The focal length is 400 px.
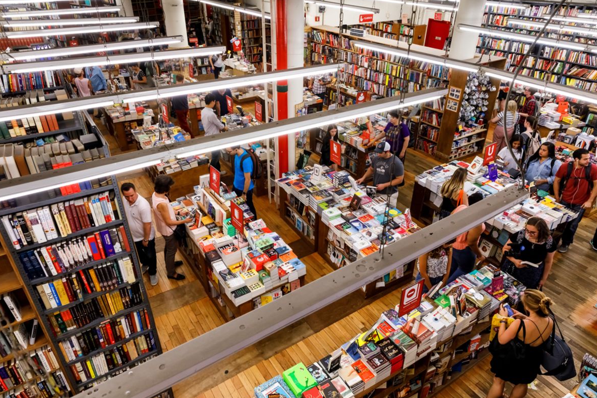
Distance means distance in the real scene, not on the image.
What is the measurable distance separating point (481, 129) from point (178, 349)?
983cm

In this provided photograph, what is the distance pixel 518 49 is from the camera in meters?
12.8

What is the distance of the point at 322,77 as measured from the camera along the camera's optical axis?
11990mm

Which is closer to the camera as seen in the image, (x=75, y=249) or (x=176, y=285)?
(x=75, y=249)

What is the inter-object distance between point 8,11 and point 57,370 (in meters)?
10.5

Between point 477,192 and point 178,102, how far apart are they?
7657mm

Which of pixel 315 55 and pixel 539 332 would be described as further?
pixel 315 55

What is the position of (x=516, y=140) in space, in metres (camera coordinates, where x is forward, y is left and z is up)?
(7.17, -3.91, 1.05)

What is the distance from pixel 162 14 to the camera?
1685 centimetres

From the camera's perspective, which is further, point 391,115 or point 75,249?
point 391,115

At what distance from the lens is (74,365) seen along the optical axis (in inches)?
164

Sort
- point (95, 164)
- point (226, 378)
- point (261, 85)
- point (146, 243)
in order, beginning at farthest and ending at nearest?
point (261, 85) → point (146, 243) → point (226, 378) → point (95, 164)

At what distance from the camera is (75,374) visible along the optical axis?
423cm

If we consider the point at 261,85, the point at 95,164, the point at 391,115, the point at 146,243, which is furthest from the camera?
the point at 261,85

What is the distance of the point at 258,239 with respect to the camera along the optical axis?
18.0ft

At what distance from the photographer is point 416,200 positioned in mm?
7457

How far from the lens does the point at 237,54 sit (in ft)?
50.3

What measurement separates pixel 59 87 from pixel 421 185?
7083 mm

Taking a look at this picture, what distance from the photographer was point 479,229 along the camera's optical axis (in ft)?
16.0

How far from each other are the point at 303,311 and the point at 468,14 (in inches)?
336

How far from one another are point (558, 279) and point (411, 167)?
13.3ft

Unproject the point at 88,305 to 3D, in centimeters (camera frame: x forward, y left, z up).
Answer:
(405, 213, -108)

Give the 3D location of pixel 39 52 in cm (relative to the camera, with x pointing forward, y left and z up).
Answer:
(654, 424, 241)
